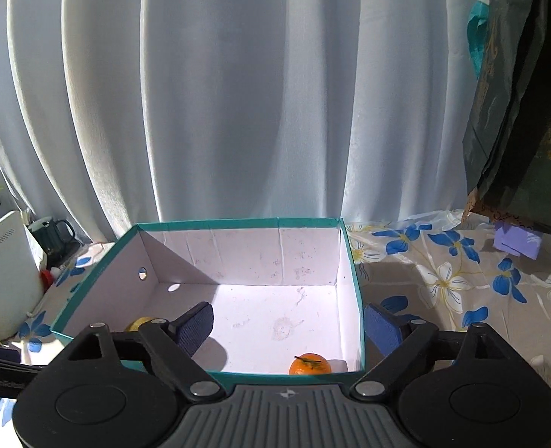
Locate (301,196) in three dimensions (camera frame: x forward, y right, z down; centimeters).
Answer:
(50.8, 4.7, -5.0)

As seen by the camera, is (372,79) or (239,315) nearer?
(239,315)

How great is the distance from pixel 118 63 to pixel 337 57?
354 millimetres

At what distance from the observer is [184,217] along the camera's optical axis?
50.5 cm

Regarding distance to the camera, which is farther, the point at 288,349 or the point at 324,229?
the point at 324,229

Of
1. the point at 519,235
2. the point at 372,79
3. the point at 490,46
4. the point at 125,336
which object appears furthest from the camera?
the point at 372,79

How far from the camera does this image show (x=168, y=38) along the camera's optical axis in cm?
33.2

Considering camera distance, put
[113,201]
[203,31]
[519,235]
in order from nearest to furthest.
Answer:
[519,235] < [203,31] < [113,201]

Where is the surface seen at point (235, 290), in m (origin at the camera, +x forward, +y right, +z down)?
(0.393, -0.057, 0.094)

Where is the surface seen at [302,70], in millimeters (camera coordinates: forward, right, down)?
(389, 39, -240)

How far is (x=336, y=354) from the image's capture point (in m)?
0.285

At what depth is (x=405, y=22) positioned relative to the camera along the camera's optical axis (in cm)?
31.8

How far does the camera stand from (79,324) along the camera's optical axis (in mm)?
237

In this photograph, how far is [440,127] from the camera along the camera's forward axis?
0.411 metres

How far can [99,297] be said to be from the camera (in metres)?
0.281

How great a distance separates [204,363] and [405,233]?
397mm

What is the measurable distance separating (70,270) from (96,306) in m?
0.293

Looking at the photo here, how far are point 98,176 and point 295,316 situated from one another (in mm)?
421

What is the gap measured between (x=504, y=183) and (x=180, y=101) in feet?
1.561

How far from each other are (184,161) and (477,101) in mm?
470

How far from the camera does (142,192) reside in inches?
18.81

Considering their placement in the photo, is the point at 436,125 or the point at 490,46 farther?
the point at 436,125

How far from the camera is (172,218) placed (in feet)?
1.642
